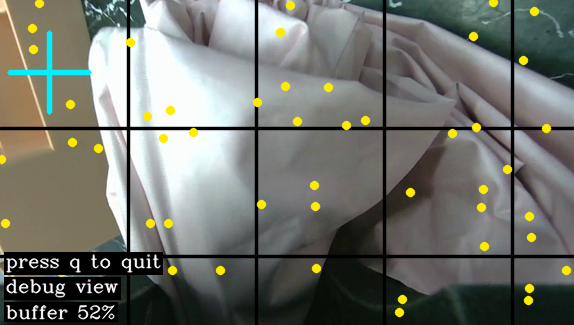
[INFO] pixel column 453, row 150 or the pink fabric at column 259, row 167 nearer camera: the pink fabric at column 259, row 167
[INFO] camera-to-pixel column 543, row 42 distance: 9.7 cm
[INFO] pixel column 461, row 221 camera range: 9.9 cm
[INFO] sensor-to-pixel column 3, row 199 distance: 19.3 cm
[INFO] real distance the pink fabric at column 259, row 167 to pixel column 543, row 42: 8.2 cm
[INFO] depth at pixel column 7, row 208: 19.6 cm
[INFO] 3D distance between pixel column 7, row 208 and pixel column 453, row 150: 23.4 cm
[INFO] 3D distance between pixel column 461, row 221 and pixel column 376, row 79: 4.5 cm
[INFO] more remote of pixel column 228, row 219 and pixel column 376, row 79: pixel column 376, row 79
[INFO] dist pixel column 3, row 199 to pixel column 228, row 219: 19.7 cm
